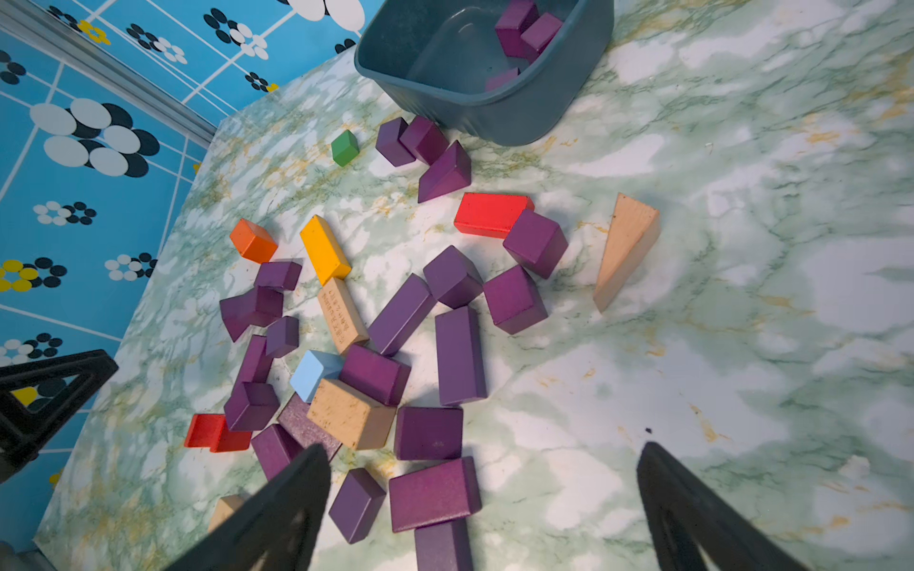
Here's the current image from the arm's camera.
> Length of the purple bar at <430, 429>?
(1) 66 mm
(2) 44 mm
(2)
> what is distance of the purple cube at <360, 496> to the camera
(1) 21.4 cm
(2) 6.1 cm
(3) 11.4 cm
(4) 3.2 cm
(1)
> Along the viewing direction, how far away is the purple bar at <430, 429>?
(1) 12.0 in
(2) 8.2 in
(2)
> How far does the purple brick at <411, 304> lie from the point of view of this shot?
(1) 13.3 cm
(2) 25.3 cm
(2)
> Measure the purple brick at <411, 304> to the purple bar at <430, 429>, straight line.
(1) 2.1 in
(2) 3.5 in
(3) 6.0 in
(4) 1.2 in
(2)
